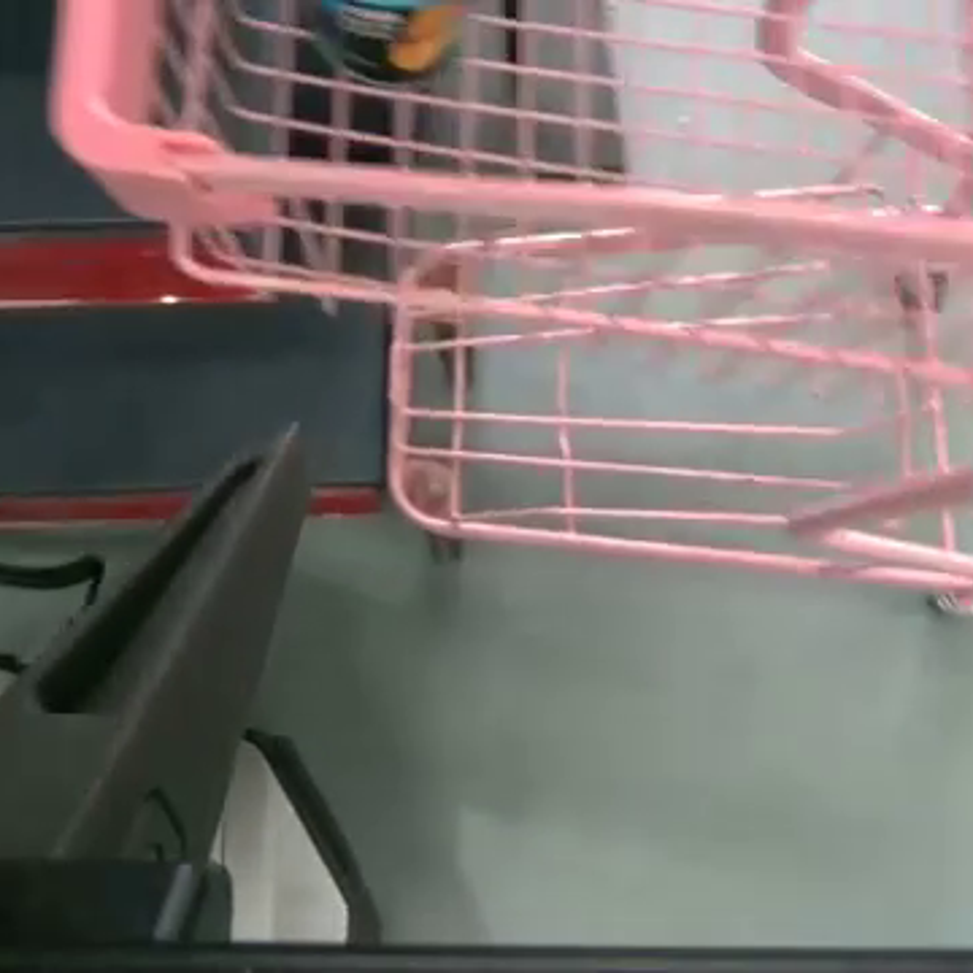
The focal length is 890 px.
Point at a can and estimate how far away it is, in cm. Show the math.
Location: (379, 50)
Endpoints: (322, 41), (455, 41)
Size in pixels = 455 - 322 = 133 px
Real size ≈ 5.2 cm
Distance = focal length * real size / size in pixels = 890 * 5.2 / 133 = 34.8 cm
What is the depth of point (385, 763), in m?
0.910
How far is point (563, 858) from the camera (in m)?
0.907
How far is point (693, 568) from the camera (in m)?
0.955
